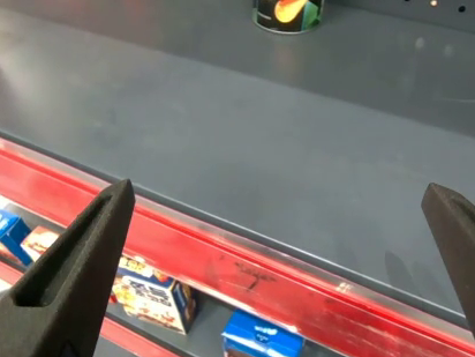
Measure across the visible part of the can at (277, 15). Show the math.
Physical span ≈ 5.9 cm
Endpoints: (254, 15), (321, 15)
Apparent span = 321 - 254 = 67 px
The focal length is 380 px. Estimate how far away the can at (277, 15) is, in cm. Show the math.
Distance = focal length × physical span / apparent span = 380 × 5.9 / 67 = 33.5 cm
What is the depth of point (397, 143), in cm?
22.6
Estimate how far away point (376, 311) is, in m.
0.169
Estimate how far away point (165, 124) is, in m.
0.244
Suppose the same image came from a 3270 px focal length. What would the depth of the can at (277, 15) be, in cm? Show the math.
Distance = focal length × physical span / apparent span = 3270 × 5.9 / 67 = 288.0 cm
